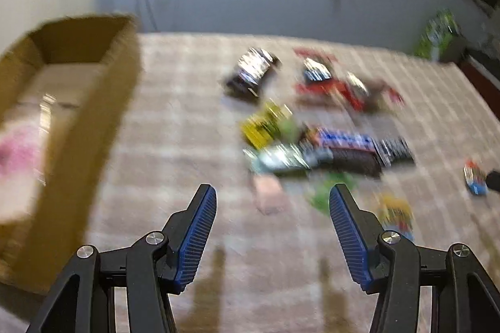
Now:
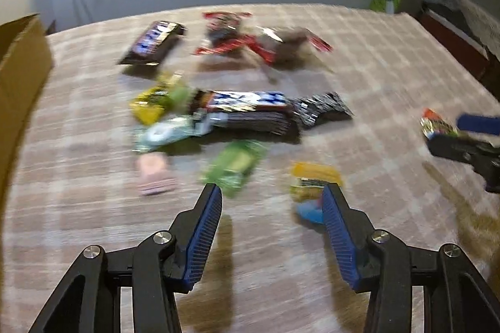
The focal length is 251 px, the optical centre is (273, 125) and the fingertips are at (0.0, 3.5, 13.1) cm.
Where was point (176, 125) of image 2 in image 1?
[286, 153]
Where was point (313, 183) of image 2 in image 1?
[391, 214]
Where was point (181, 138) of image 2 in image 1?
[293, 165]
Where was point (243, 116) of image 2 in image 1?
[345, 153]
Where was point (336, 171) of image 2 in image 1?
[406, 205]
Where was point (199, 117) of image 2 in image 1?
[307, 149]
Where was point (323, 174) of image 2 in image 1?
[397, 206]
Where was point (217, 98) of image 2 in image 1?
[322, 135]
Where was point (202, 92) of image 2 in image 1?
[307, 127]
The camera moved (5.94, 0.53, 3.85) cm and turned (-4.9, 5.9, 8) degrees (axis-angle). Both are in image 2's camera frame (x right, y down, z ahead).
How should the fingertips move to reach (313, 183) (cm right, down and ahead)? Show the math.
In image 1: (391, 214)
Lens distortion: too large to triangulate
Depth ≈ 13.9 cm
Right of the camera = (x − centre x) × depth / focal length = (313 − 273) × 13.9 / 251 = 2.2 cm
Down from the camera = (y − centre y) × depth / focal length = (183 − 125) × 13.9 / 251 = 3.2 cm
Offset = (right, down, depth) − fingertips = (2.2, 3.2, 13.9) − (0.0, 3.5, 13.1) = (2.2, -0.3, 0.8) cm
If I closed now, would that point be between the fingertips? maybe
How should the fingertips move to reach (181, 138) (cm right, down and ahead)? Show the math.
In image 1: (293, 165)
Lens distortion: small
Without the rotation = (293, 165) rotated by (4.9, -5.9, -8) degrees = (271, 142)
Parallax in x = 271 − 181 = 90 px
Pixels from centre = 271 − 273 = -2 px
Depth = (focal length × move right − pixels from centre × move ahead) / parallax = (251 × 5.94 − (-2) × 3.85) / 90 = (1490.94 − (-7.7)) / 90 = 1498.64 / 90 = 16.7 cm
Right of the camera ≈ -6.4 cm
Down from the camera ≈ 0.9 cm
Offset = (right, down, depth) − fingertips = (-6.4, 0.9, 16.7) − (0.0, 3.5, 13.1) = (-6.4, -2.6, 3.6) cm
If I closed now, would that point be between the fingertips? no
